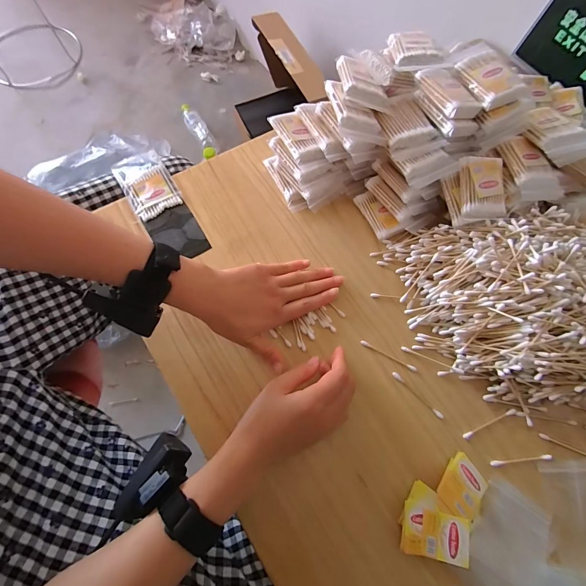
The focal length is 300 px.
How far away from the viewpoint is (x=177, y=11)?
1.25 m

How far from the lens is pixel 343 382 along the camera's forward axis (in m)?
0.29

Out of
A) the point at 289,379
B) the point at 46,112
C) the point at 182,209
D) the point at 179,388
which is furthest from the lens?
the point at 46,112

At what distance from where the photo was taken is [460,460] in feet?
1.07

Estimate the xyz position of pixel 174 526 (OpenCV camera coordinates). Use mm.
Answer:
(-96, 190, 243)

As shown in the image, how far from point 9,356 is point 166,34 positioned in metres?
1.49

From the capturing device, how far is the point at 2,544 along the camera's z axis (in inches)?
9.96

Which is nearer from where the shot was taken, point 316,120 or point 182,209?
point 316,120

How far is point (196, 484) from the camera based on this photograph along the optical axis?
0.863ft

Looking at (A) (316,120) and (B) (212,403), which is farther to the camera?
(A) (316,120)

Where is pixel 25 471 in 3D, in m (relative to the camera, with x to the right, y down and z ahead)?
(-0.259, 0.174, 0.291)

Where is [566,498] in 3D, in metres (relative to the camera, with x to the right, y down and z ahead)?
(0.292, 0.219, 0.320)

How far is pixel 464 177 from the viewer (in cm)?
36.8

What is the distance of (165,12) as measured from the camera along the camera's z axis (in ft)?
4.19

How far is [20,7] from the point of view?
1.34 m

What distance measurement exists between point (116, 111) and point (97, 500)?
4.406 ft

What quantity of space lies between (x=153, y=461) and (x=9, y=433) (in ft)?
0.49

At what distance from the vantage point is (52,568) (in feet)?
0.84

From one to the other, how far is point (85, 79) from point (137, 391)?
123.3 centimetres

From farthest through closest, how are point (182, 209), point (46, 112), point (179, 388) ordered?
point (46, 112) > point (182, 209) > point (179, 388)

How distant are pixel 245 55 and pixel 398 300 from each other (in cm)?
136.1

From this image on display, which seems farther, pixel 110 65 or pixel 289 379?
pixel 110 65

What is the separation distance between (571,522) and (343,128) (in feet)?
1.60
